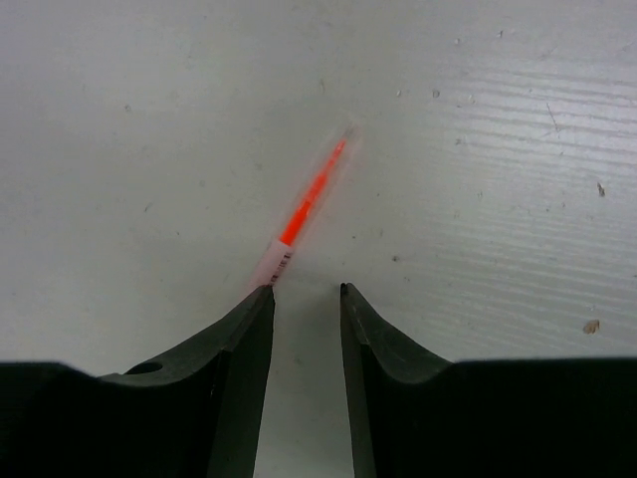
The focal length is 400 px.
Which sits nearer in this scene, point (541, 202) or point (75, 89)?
point (541, 202)

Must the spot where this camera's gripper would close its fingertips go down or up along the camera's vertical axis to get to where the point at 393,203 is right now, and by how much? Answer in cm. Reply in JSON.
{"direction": "up", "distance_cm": 3.4}

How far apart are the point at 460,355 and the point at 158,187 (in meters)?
0.141

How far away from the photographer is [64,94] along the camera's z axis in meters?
0.183

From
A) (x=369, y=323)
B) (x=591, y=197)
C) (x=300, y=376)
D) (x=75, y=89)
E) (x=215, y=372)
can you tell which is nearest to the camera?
(x=215, y=372)

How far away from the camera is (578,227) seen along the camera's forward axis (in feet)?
0.438

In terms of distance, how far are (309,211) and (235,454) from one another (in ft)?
0.308

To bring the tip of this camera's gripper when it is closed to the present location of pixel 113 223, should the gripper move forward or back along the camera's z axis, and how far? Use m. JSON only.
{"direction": "forward", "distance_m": 0.029}

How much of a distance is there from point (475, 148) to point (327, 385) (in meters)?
0.106

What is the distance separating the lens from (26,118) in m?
0.189

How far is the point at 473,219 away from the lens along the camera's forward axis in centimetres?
14.1

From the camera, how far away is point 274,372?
0.162m

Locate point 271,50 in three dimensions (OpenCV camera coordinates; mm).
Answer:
(-20, -77, 158)

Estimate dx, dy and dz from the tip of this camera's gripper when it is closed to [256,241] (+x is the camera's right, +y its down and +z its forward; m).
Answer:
(-0.021, -0.019, 0.013)

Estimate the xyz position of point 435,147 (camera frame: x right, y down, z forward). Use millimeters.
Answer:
(42, -34, 144)

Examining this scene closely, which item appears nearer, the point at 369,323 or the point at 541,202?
the point at 369,323

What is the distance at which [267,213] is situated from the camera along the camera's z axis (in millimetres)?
160

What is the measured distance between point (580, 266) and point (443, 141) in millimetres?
64

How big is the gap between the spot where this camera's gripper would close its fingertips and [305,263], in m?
0.013

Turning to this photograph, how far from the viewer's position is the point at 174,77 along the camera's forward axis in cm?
16.8

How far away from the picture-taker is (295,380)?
160mm

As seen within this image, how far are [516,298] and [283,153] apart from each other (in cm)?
10.3

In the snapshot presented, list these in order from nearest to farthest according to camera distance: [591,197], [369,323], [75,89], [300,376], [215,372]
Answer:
[215,372] < [369,323] < [591,197] < [300,376] < [75,89]

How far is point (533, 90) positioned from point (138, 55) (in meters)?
0.162

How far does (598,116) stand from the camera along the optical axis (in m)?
0.131

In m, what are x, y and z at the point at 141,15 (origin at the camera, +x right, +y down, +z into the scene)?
(-0.079, -0.100, 0.172)

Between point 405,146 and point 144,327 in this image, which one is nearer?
point 405,146
